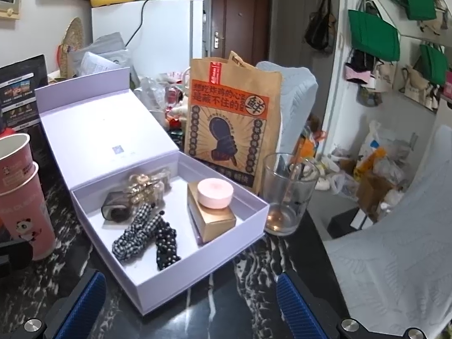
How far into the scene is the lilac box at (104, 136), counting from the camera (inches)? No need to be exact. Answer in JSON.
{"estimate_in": 18}
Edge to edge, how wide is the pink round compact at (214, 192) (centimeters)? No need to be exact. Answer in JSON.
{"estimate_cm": 5}
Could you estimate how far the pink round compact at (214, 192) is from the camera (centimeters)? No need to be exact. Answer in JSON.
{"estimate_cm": 34}
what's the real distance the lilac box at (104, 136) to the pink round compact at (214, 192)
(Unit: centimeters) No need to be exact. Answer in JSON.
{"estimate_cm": 25}
